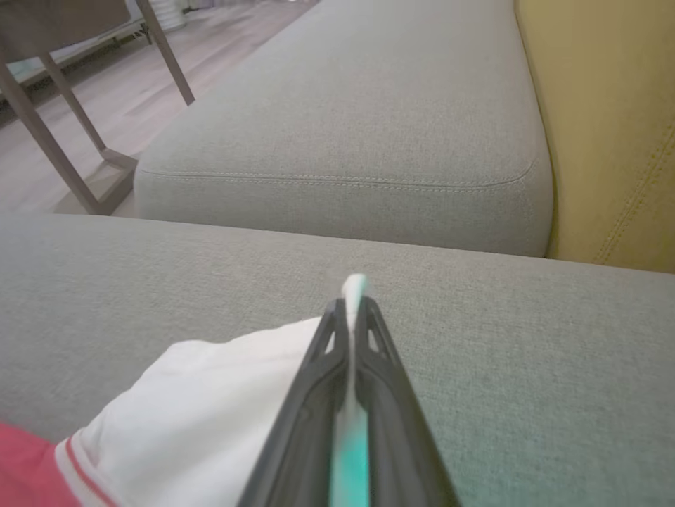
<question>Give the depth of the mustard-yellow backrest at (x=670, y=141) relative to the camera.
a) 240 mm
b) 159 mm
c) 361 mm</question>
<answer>a)</answer>
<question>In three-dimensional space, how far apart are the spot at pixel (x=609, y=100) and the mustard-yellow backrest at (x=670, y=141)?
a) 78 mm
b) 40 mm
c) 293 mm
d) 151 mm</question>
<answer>a)</answer>
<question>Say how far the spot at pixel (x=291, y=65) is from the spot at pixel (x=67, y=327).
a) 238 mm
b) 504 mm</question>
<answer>b)</answer>
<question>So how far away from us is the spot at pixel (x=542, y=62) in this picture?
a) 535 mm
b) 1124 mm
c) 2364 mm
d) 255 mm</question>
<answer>a)</answer>
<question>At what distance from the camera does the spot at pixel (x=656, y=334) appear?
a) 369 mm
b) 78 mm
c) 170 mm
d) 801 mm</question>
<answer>c)</answer>
